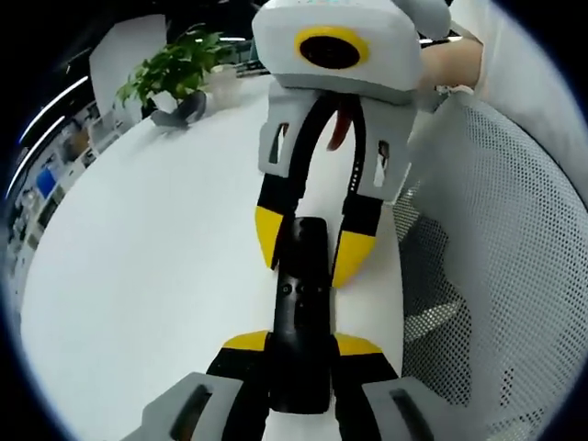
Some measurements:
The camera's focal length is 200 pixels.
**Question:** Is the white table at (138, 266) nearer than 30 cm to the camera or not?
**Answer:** Yes.

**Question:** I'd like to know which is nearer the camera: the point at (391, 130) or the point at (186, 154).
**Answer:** The point at (391, 130).

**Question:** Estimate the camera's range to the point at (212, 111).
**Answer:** Approx. 43.7 cm.

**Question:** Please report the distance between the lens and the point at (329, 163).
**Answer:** Approx. 24.9 cm.

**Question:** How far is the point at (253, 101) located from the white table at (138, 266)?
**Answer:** Approx. 54.6 cm.

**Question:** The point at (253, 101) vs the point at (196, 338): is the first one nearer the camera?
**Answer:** No.

